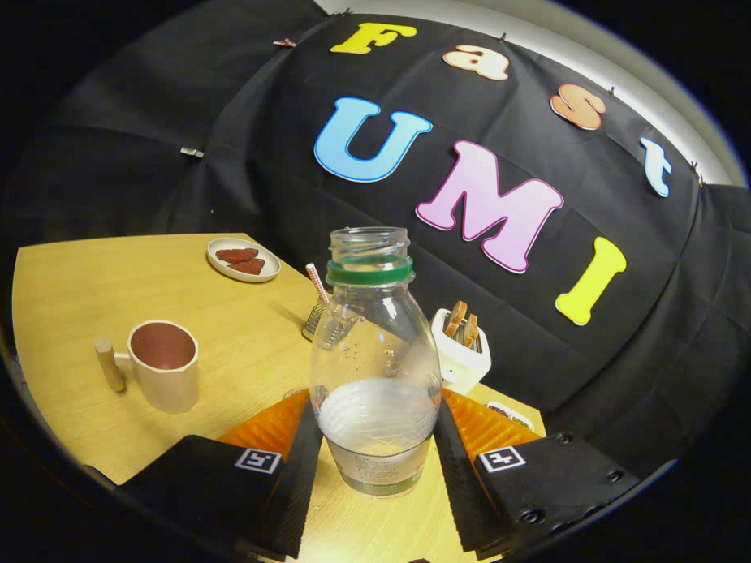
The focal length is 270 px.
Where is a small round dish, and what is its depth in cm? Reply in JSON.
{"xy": [222, 243], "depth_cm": 67.5}
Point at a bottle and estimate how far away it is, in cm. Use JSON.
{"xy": [374, 349], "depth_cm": 9.3}
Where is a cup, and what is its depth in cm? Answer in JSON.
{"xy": [161, 357], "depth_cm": 23.3}
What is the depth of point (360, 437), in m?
0.095
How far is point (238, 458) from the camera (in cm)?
6.0
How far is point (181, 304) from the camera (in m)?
0.407
